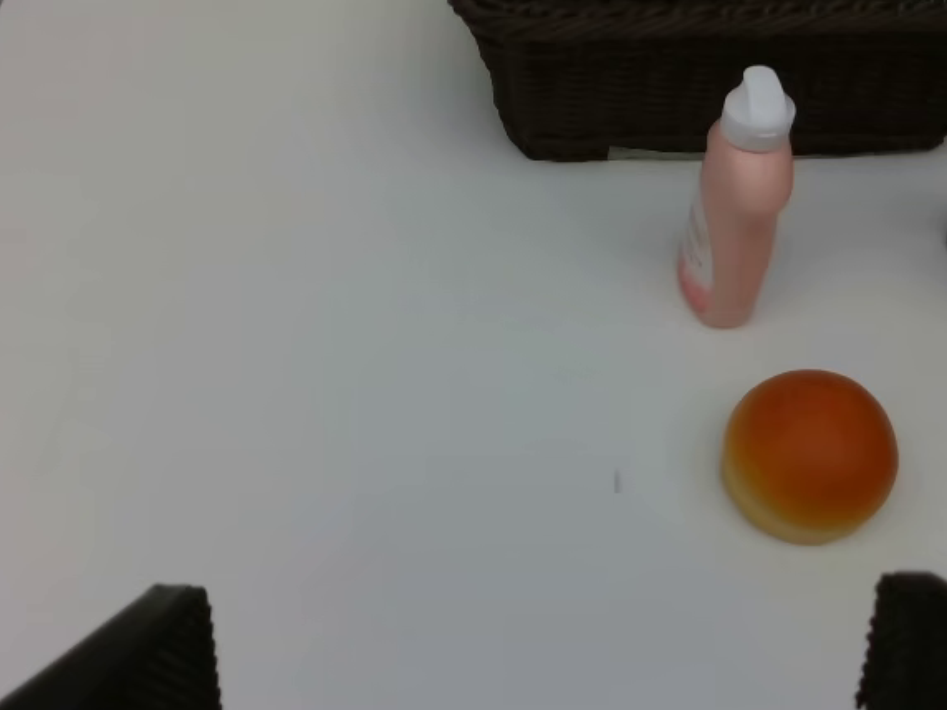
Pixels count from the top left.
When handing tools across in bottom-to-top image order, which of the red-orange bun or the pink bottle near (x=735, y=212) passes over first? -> the red-orange bun
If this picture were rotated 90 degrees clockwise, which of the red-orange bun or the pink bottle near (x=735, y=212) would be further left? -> the red-orange bun
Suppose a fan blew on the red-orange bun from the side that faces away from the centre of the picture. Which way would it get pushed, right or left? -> left
